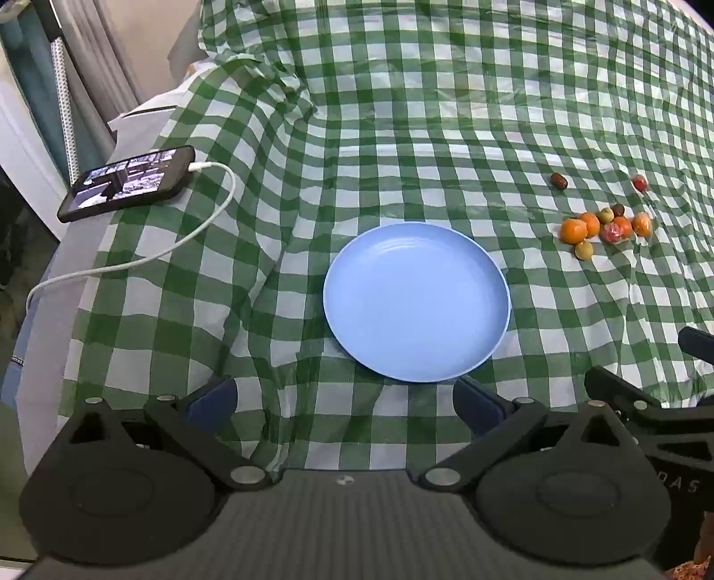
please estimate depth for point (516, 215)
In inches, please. Around 16.7 inches
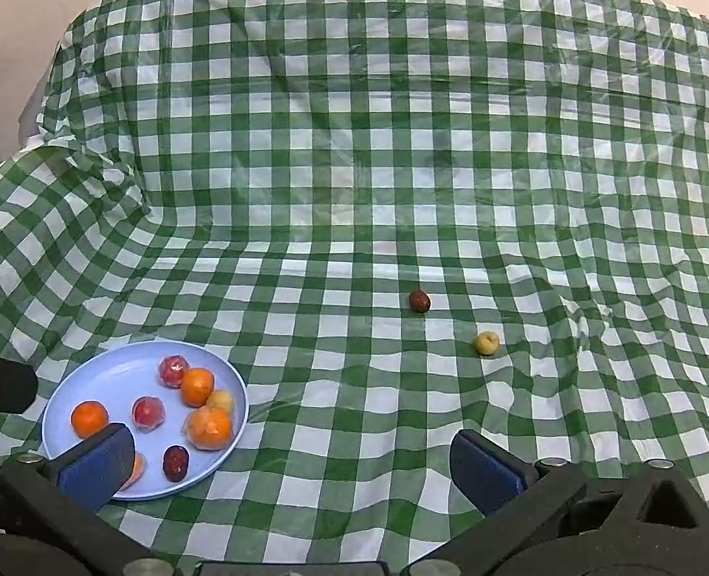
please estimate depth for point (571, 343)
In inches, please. Around 20.8 inches
